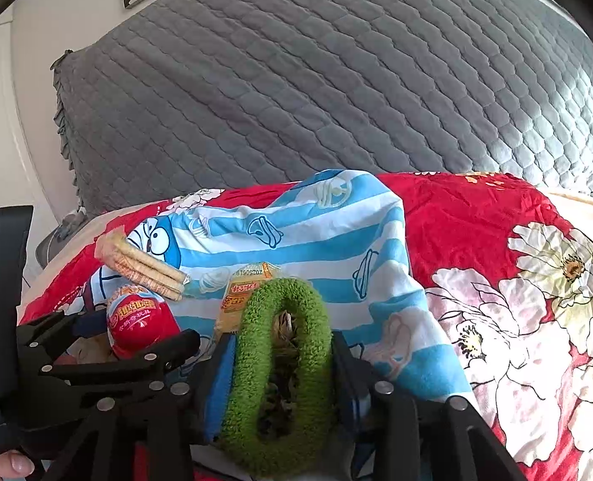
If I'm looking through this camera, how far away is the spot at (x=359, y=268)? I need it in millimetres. 202 millimetres
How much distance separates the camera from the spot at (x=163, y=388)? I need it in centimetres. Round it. 7 centimetres
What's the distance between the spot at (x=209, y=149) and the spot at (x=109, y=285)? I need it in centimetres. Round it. 35 centimetres
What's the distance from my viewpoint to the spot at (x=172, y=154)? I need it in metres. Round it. 0.50 metres
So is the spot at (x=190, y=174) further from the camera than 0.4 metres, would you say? yes
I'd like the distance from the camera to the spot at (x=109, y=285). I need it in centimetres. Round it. 22 centimetres
